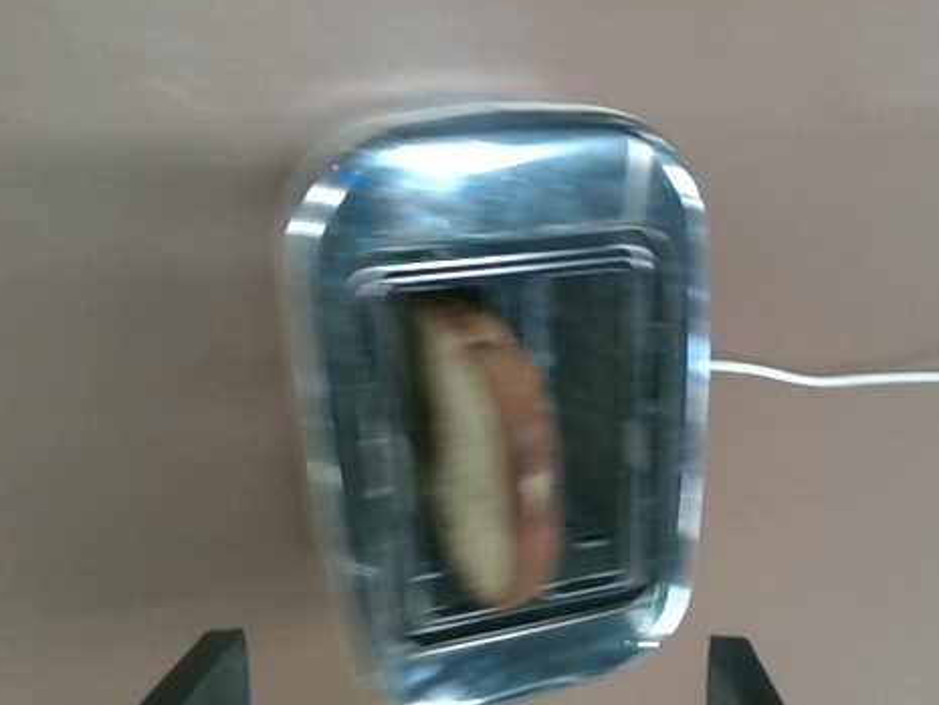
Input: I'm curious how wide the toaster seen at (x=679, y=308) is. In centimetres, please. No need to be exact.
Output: about 16 cm
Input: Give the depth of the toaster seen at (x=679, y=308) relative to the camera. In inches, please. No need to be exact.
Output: about 12 in
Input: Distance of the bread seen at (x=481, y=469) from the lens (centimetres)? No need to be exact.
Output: about 27 cm
